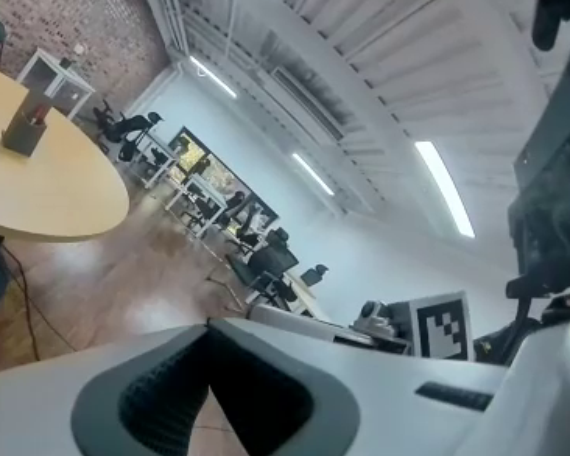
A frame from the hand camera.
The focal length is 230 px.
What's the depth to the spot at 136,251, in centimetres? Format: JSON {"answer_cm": 183.3}
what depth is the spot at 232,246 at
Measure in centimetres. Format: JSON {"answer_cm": 495.7}
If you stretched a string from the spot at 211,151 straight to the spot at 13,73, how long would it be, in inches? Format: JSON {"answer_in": 138.7}
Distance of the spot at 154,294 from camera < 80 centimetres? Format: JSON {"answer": false}
